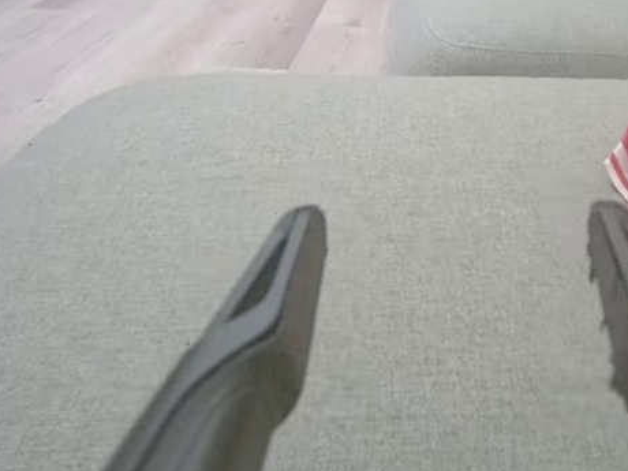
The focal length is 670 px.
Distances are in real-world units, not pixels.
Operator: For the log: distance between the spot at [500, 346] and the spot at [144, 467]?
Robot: 8.5 inches.
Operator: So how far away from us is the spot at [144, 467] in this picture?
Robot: 2.7 inches.
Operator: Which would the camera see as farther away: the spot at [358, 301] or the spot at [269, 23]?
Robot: The spot at [269, 23].
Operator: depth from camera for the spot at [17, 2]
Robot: 72.4 inches.
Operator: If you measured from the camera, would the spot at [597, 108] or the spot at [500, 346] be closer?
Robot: The spot at [500, 346].
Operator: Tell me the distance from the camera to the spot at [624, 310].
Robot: 3.2 inches.
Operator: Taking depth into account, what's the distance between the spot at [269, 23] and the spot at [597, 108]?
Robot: 53.5 inches.
